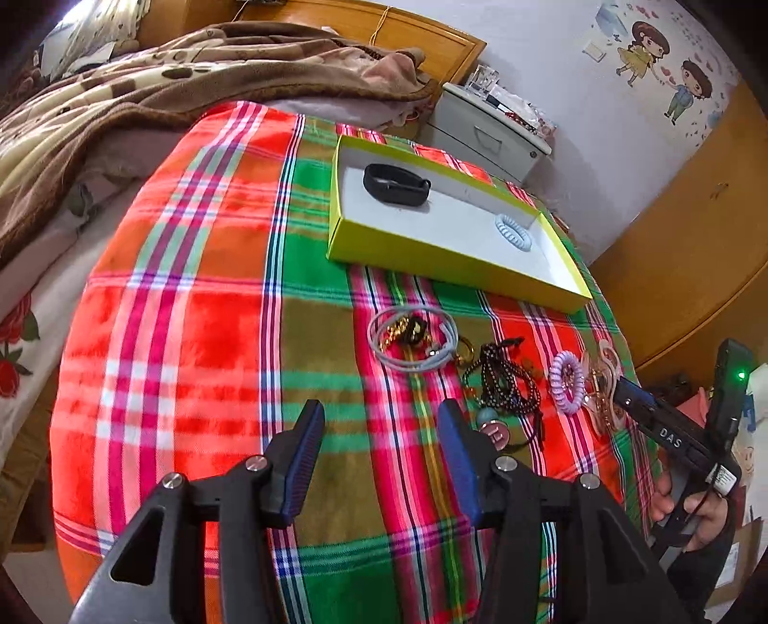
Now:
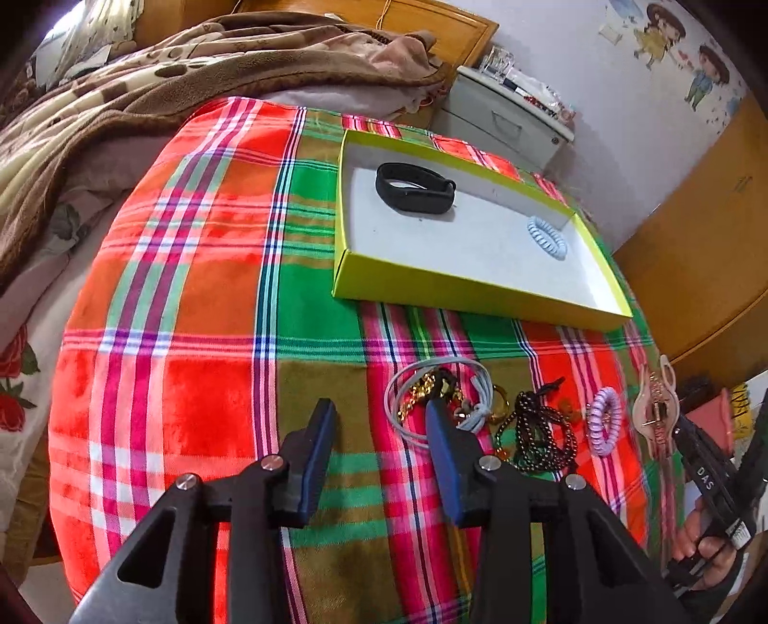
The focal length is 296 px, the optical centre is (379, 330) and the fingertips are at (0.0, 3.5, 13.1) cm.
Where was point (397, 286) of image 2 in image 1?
[382, 252]
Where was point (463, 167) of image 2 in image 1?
[440, 171]
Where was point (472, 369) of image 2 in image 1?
[440, 317]
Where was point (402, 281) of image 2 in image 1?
[386, 247]
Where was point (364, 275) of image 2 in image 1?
[354, 239]
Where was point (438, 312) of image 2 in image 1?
[413, 278]
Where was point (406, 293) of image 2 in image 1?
[389, 259]
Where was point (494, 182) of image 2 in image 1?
[468, 184]
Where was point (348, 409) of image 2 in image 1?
[338, 338]
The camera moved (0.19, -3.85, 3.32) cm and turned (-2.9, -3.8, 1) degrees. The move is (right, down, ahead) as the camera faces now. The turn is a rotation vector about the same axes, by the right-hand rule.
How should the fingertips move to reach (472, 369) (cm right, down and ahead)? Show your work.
Match in image 1: (440, 317)
Lens distortion: small
With the camera's turn undone = (440, 317) rotated by (2.9, 3.8, -1) degrees = (461, 300)
Shift in y = 300 − 369 = -69 px
Pixels from centre = 300 − 330 = -30 px
Depth = (focal length × move down − pixels from centre × move ahead) / shift = (296 × (-3.85) − (-30) × 3.32) / (-69) = (-1139.6 − (-99.6)) / (-69) = -1040 / (-69) = 15.1 cm
Right of the camera ≈ 4.9 cm
Down from the camera ≈ 2.1 cm
From the fingertips = (right, down, depth) − fingertips = (4.9, 2.1, 15.1) − (0.0, 3.5, 13.1) = (4.9, -1.4, 2.0) cm
Between the fingers? no
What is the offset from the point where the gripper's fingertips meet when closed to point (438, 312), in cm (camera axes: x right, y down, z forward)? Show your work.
Match in image 1: (413, 278)
Lens distortion: small
With the camera's turn undone = (413, 278) rotated by (2.9, 3.8, -1) degrees = (432, 261)
Shift in y = 261 − 312 = -51 px
Pixels from centre = 261 − 330 = -69 px
Depth = (focal length × move down − pixels from centre × move ahead) / shift = (296 × (-3.85) − (-69) × 3.32) / (-51) = (-1139.6 − (-229.08)) / (-51) = -910.52 / (-51) = 17.9 cm
Right of the camera = (x − centre x) × depth / focal length = (438 − 379) × 17.9 / 296 = 3.6 cm
Down from the camera = (y − centre y) × depth / focal length = (312 − 330) × 17.9 / 296 = -1.1 cm
From the fingertips = (right, down, depth) − fingertips = (3.6, -1.1, 17.9) − (0.0, 3.5, 13.1) = (3.6, -4.6, 4.8) cm
Between the fingers? no
